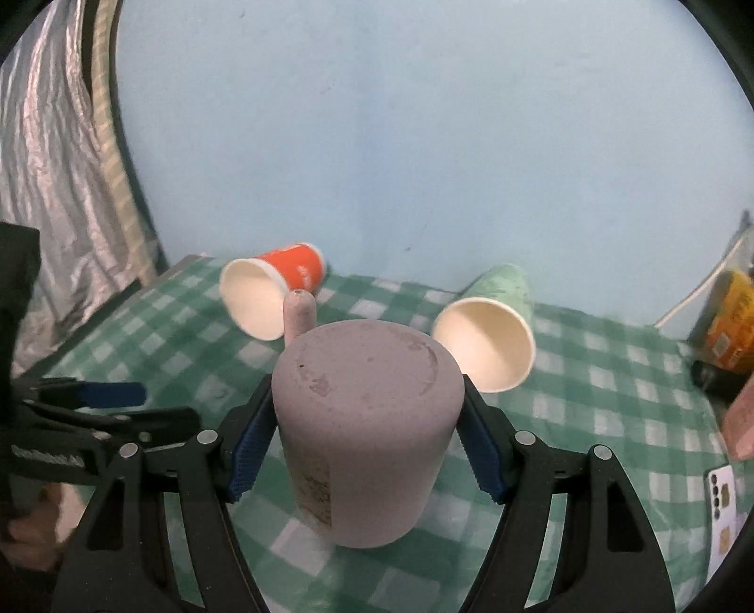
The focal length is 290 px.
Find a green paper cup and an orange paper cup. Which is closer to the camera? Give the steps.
Green paper cup: pixel (485, 328), depth ≈ 25.6 cm
Orange paper cup: pixel (255, 286), depth ≈ 30.7 cm
Compare the depths: 25.6 < 30.7
Answer: green paper cup
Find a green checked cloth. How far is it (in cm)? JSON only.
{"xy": [593, 362], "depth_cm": 23.7}
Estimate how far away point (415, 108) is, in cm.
24.3
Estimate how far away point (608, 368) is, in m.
0.228
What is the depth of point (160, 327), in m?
0.305
